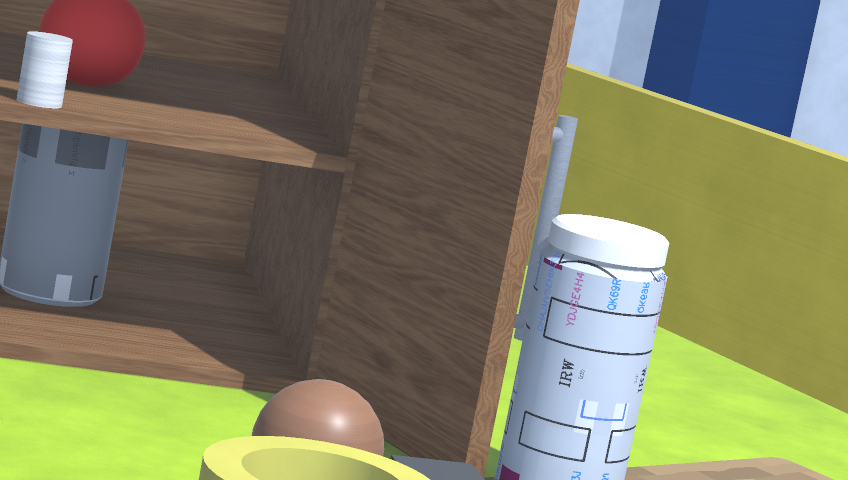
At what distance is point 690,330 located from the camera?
6.075ft

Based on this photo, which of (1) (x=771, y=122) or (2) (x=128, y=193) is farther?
(1) (x=771, y=122)

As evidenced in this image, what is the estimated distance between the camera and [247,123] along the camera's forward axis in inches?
56.95

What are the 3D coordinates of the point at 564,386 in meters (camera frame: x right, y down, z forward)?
(0.073, 0.077, 1.257)

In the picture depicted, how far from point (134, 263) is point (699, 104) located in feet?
7.533

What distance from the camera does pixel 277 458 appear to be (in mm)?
1132

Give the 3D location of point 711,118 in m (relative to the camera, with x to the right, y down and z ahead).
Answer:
(0.221, -0.093, 1.844)

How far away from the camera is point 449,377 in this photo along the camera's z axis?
130.0 centimetres

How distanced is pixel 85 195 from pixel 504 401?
0.948 ft

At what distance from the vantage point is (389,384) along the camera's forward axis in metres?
1.348

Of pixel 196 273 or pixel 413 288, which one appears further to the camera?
pixel 196 273

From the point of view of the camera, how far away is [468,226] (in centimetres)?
129.3

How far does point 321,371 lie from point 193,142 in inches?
6.11

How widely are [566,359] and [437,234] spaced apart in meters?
0.112

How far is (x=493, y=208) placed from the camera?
1274mm

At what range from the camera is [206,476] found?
42.53 inches

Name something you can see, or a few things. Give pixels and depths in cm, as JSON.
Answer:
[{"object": "cylinder", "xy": [44, 69], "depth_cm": 135.6}]
